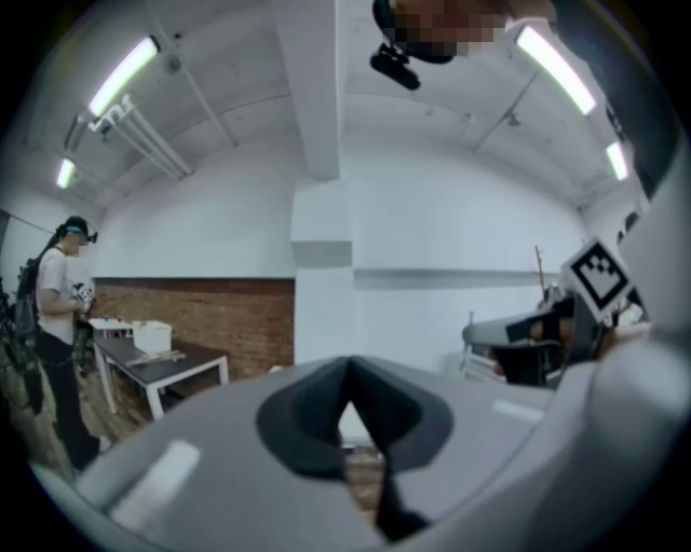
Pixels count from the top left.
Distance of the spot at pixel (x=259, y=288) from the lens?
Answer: The camera is 1.29m from the spot at pixel (x=259, y=288).
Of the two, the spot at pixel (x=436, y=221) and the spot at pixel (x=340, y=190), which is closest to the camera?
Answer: That's the spot at pixel (x=340, y=190).
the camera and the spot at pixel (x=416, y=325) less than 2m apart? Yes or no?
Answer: yes
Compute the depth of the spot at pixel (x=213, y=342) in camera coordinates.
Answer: 1.19m from the camera.
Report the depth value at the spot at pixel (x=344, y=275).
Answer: Maybe 1.13m.
